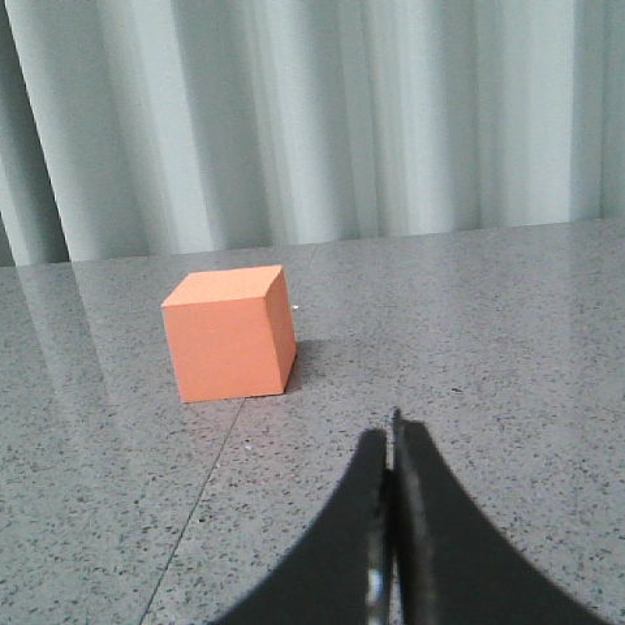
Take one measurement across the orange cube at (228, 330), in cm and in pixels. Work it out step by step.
True size ~ 8.4 cm
Opposite edges: (223, 269), (235, 397)
Apparent size = sqrt((235 - 223)**2 + (397 - 269)**2) = 129 px
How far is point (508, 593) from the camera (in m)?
0.065
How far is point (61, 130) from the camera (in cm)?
67.1
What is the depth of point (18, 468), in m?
0.328
